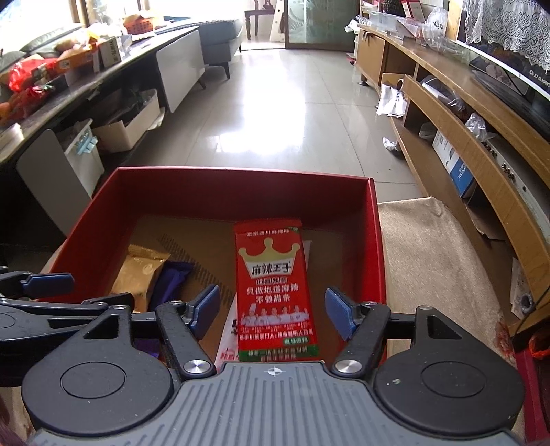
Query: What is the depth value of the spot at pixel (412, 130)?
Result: about 27 in
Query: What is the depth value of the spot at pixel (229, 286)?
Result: about 9 in
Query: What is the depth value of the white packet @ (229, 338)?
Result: about 7 in
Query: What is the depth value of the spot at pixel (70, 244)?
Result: about 8 in
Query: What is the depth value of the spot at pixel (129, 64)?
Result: about 20 in
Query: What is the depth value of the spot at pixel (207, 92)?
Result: about 48 in
